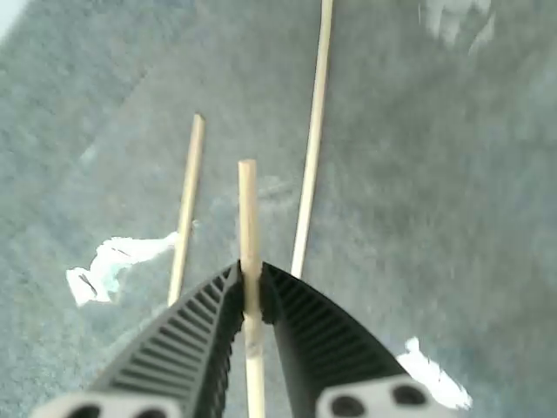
The chopstick located at <248, 219> — depth?
A: 3 inches
B: 5 inches
-> B
Does the camera see the worktop located at <435, 219> at a greater distance than the surface at <49, 383>?
A: No
B: Yes
-> A
Estimate the real-world distance between the worktop located at <435, 219> and the surface at <211, 157>. No need to be exact.
-> 5 inches
Looking from the camera, how much further away is the surface at <143, 128> than the surface at <383, 237>?
A: 1 inch
B: 4 inches
C: 6 inches
D: 2 inches
-> D
Estimate the real-world distance between the surface at <401, 273> and the chopstick located at <248, 219>.
A: 2 inches
B: 5 inches
-> B
